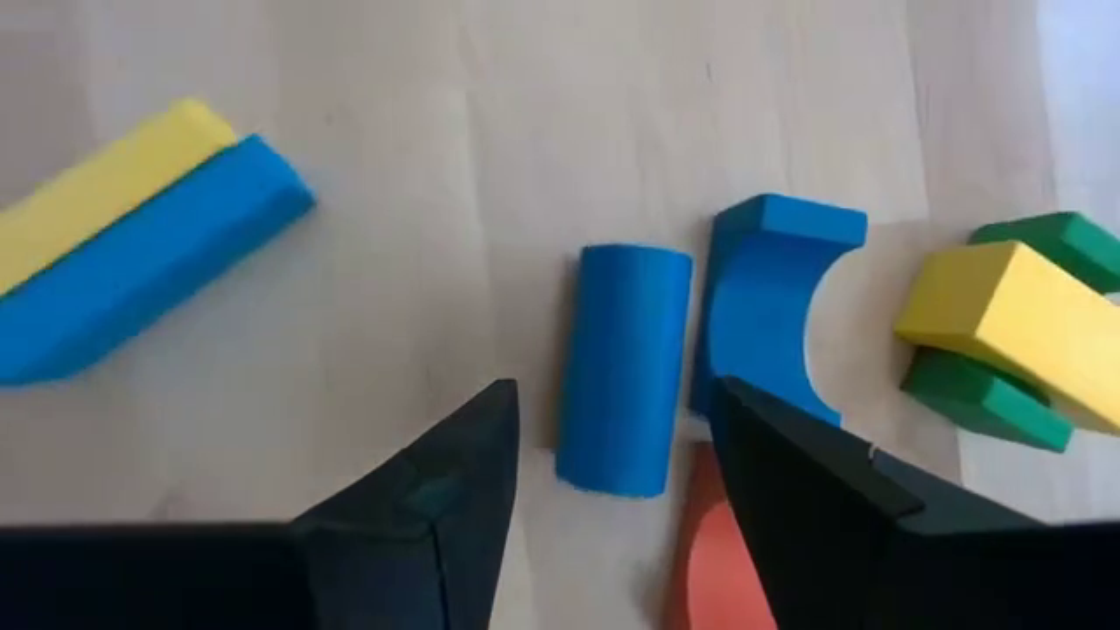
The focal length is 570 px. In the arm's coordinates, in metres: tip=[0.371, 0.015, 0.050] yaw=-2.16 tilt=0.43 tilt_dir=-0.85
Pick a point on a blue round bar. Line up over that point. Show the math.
Blue round bar: at (625, 370)
Spot straight below the gripper: (582, 398)
Gap right in the image ≈ 0.009 m
Gap up in the image ≈ 0.007 m
Image right, in the arm's axes = (cos(yaw), sin(yaw)) = (cos(-2.16), sin(-2.16)) = (-0.556, -0.831)
Image up, in the arm's axes = (-sin(yaw), cos(yaw)) = (0.831, -0.556)
Move = gap right × image right + gap up × image up = 0.009 × (-0.556, -0.831) + 0.007 × (0.831, -0.556) = (0.001, -0.011) m
Target = tip + move = (0.371, 0.015) + (0.001, -0.011) = (0.372, 0.004) m
Distance to move = √(0.001² + (-0.011)²) = 0.011 m
Lined up before the move (within 0.02 m)? 0.011 < 0.02, so yes
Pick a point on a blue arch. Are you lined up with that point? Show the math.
Blue arch: at (770, 305)
Spot straight below the gripper: (582, 398)
Gap right in the image ≈ 0.055 m
Gap up in the image ≈ 0.025 m
Image right, in the arm's axes = (cos(yaw), sin(yaw)) = (cos(-2.16), sin(-2.16)) = (-0.556, -0.831)
Image up, in the arm's axes = (-sin(yaw), cos(yaw)) = (0.831, -0.556)
Move = gap right × image right + gap up × image up = 0.055 × (-0.556, -0.831) + 0.025 × (0.831, -0.556) = (-0.010, -0.060) m
Target = tip + move = (0.371, 0.015) + (-0.010, -0.060) = (0.361, -0.045) m
Distance to move = √((-0.010)² + (-0.060)²) = 0.061 m
Lined up (within 0.02 m)? 0.061 ≥ 0.02, so no
